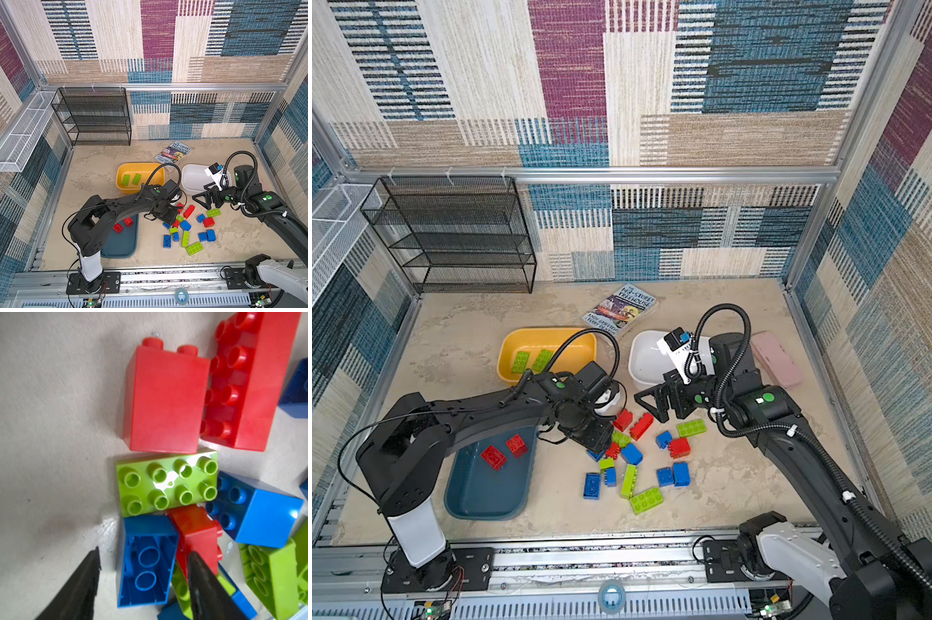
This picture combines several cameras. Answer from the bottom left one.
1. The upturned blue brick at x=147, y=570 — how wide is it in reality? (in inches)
1.2 inches
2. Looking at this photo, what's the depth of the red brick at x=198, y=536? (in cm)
9.7 centimeters
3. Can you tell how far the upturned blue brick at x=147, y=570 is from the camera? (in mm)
100 millimeters
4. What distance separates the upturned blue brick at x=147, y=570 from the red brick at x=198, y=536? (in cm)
3.5 centimeters
